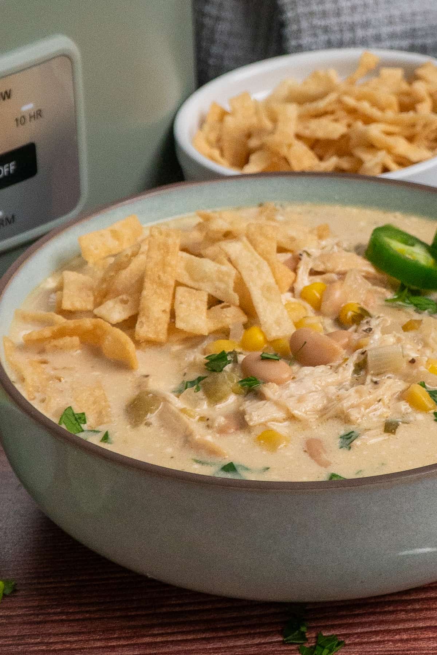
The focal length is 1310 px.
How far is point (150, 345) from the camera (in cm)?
38.4
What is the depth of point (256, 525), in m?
0.310
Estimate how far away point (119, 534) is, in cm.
32.5
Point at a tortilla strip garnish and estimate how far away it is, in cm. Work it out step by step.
Position in the image: (158, 285)
Endpoints: (149, 340), (166, 229)
Span in the image = √((166 - 149)² + (340 - 229)²) = 112 px
Physical span ≈ 3.3 cm
Depth = focal length × physical span / span in the image = 1310 × 3.3 / 112 = 38.6 cm
